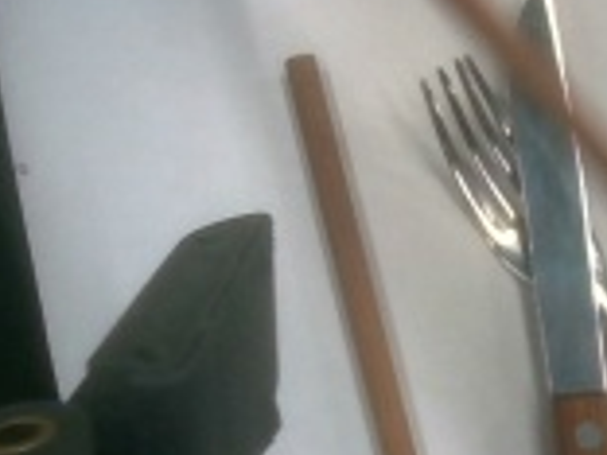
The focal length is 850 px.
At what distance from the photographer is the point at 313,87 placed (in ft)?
0.70

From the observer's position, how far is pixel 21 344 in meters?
0.25

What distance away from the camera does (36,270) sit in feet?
0.68

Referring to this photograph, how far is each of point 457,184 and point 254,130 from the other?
0.172 ft

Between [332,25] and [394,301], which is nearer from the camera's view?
[394,301]

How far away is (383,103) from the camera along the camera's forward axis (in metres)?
0.22

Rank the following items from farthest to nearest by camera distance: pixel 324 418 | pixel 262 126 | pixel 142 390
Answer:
1. pixel 262 126
2. pixel 324 418
3. pixel 142 390

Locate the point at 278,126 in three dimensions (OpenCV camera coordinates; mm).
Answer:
(-6, -26, 216)

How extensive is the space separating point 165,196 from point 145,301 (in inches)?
5.08

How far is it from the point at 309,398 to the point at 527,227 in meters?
0.07

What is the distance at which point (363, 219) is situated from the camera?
208mm

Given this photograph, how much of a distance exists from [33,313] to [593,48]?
158 mm

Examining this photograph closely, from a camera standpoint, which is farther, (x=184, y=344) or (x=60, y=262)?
(x=60, y=262)

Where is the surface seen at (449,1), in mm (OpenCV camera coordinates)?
(40, -61, 225)

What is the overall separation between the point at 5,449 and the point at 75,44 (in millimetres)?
170

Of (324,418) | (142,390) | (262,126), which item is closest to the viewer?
(142,390)

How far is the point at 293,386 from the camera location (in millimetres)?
196

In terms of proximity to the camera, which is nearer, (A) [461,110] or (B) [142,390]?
(B) [142,390]

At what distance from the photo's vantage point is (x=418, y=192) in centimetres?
21.0

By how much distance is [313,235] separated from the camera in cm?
20.7

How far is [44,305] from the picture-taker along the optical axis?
203mm

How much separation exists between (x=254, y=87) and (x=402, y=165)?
43mm

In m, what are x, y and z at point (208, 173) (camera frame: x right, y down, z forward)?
(-0.023, -0.013, 0.212)
